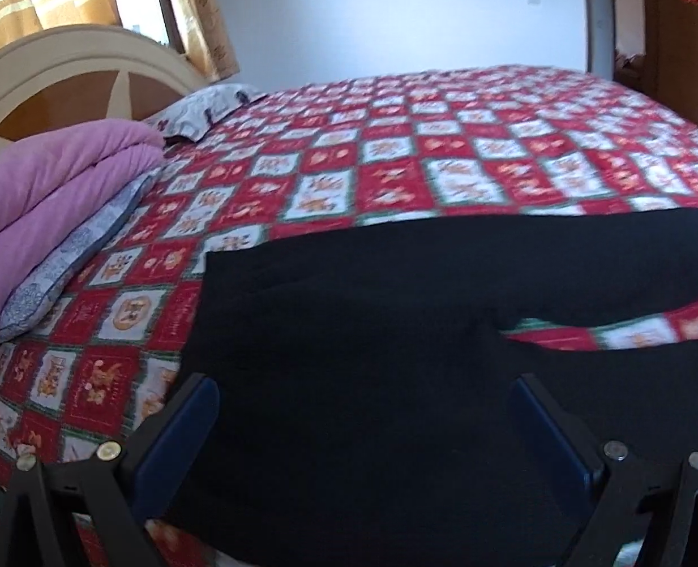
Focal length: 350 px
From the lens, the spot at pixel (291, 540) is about 15.7 cm away.
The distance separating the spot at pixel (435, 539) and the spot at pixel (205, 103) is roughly 115.5 cm.
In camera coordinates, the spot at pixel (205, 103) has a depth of 91.4 cm.
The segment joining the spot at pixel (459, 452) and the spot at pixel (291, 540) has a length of 11.0 cm.
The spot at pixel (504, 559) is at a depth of 13.1 cm.
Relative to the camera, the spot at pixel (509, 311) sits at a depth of 23.6 cm.
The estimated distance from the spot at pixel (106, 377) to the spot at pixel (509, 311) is 35.6 cm.
